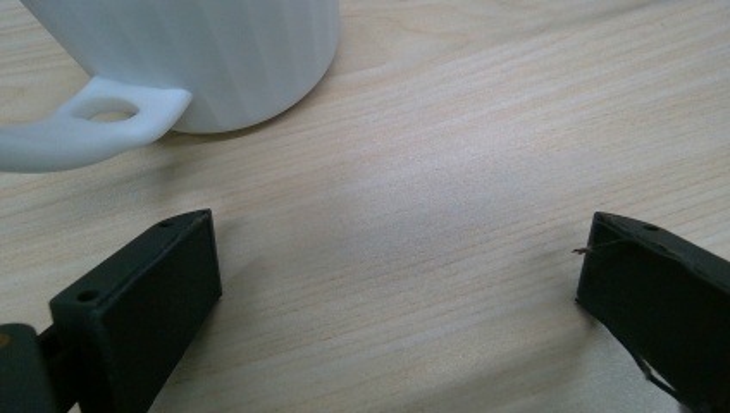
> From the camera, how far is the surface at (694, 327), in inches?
2.4in.
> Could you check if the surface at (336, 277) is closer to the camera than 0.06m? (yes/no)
No.
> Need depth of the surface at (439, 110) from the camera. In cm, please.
Depth: 12.4cm.
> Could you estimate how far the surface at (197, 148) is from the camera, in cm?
Close to 11.9cm.
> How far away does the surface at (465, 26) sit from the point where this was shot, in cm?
About 14.2cm from the camera.
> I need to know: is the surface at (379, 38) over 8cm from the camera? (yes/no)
Yes.
